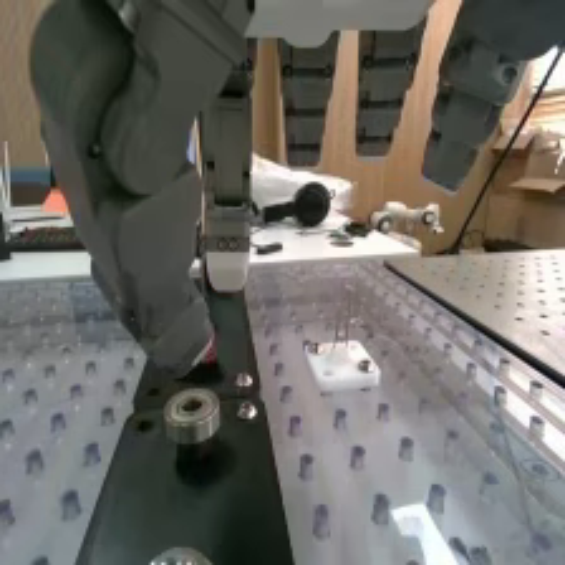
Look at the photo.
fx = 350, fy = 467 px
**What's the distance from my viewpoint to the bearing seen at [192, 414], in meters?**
0.142 m.

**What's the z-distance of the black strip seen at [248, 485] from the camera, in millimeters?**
133 mm.

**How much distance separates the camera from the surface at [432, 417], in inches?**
7.1 in.

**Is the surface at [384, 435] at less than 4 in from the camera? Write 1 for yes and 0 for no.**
0

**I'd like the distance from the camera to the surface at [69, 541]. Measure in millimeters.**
123 mm.

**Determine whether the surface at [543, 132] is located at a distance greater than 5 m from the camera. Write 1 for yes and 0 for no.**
0

